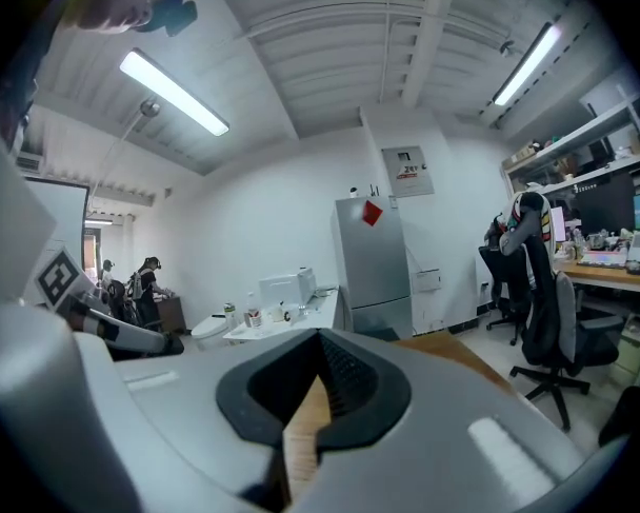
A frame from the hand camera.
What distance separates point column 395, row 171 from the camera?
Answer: 148 centimeters
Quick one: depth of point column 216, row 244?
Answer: 202 centimeters
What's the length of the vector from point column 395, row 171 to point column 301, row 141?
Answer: 124 centimeters
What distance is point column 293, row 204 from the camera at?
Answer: 181 centimeters
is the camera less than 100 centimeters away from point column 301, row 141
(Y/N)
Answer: N
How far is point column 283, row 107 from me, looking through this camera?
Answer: 130 centimeters
